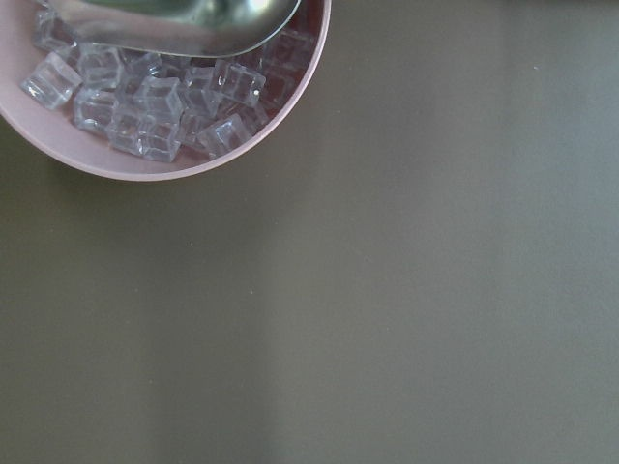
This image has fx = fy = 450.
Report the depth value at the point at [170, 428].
Roughly 33.7 centimeters from the viewpoint.
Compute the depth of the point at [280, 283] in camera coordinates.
33.4 centimeters or so.
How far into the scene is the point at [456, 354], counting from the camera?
Maybe 33.3 centimeters.
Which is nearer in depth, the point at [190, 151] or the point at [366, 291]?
Going with the point at [190, 151].
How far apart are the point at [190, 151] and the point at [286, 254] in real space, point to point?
About 10.3 centimeters apart.
